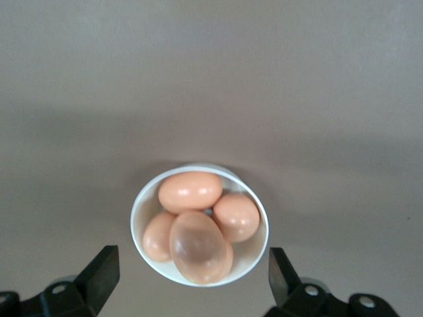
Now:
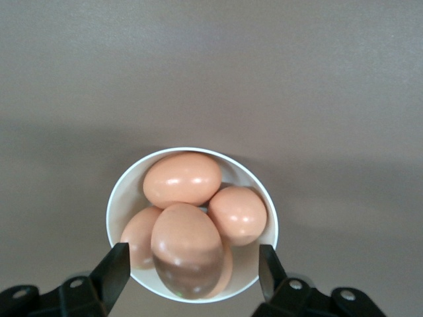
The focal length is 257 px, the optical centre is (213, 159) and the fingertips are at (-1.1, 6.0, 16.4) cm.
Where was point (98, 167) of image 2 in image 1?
[118, 178]
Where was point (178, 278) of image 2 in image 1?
[192, 270]
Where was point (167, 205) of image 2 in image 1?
[179, 211]
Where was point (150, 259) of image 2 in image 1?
[167, 255]
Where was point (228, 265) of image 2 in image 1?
[229, 256]
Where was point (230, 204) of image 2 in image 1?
[230, 210]
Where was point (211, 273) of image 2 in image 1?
[217, 265]
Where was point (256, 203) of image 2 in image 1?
[251, 209]
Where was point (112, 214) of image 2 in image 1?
[135, 220]
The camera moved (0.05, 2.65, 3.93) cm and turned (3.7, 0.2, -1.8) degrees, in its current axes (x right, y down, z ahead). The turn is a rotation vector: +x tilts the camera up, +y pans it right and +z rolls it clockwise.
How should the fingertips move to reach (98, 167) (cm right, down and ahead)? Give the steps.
Same point in image 1: (118, 178)
Lens distortion: small
Corrected for the turn = (118, 178) rotated by (-3.7, -0.2, 1.8) degrees = (116, 192)
Disparity in y = 192 - 167 = 25 px
Pixels from centre = 192 - 159 = 33 px
Depth = (focal length * move down - pixels from centre * move ahead) / disparity = (257 * 2.65 - 33 * 3.93) / 25 = (681.05 - 129.69) / 25 = 551.36 / 25 = 22.1 cm
Right of the camera = (x - centre x) * depth / focal length = (98 - 213) * 22.1 / 257 = -9.9 cm
Down from the camera = (y - centre y) * depth / focal length = (167 - 159) * 22.1 / 257 = 0.7 cm
Offset = (right, down, depth) - fingertips = (-9.9, 0.7, 22.1) - (-1.1, 6.0, 16.4) = (-8.8, -5.3, 5.7) cm
Would closing now pinch that exact spot? no
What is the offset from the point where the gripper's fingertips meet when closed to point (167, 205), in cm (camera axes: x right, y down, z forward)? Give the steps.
Same point in image 1: (179, 211)
Lens distortion: small
Corrected for the turn = (179, 211) rotated by (-3.7, -0.2, 1.8) degrees = (176, 227)
Disparity in y = 227 - 205 = 22 px
Pixels from centre = 227 - 159 = 68 px
Depth = (focal length * move down - pixels from centre * move ahead) / disparity = (257 * 2.65 - 68 * 3.93) / 22 = (681.05 - 267.24) / 22 = 413.81 / 22 = 18.8 cm
Right of the camera = (x - centre x) * depth / focal length = (167 - 213) * 18.8 / 257 = -3.4 cm
Down from the camera = (y - centre y) * depth / focal length = (205 - 159) * 18.8 / 257 = 3.4 cm
Offset = (right, down, depth) - fingertips = (-3.4, 3.4, 18.8) - (-1.1, 6.0, 16.4) = (-2.3, -2.6, 2.4) cm
Would closing now pinch that exact spot? no
